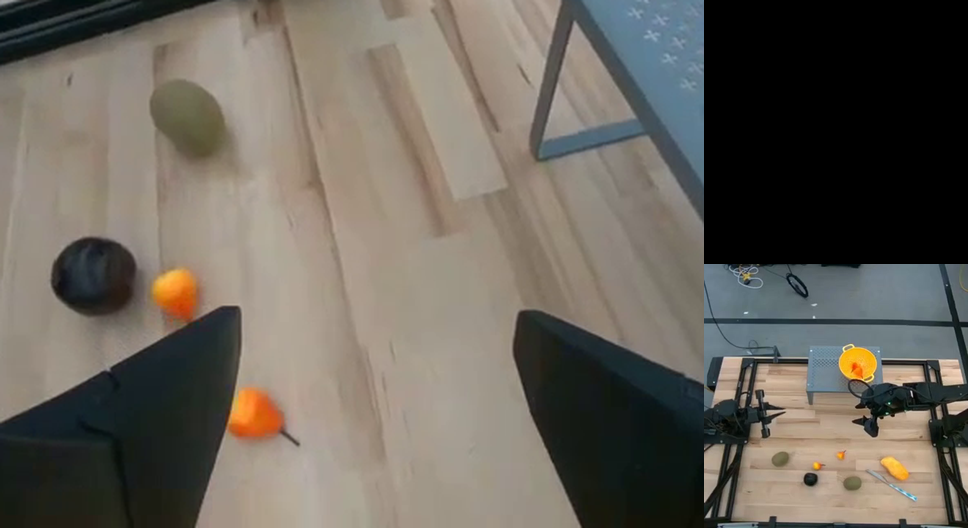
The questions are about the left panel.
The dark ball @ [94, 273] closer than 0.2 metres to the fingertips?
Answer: No
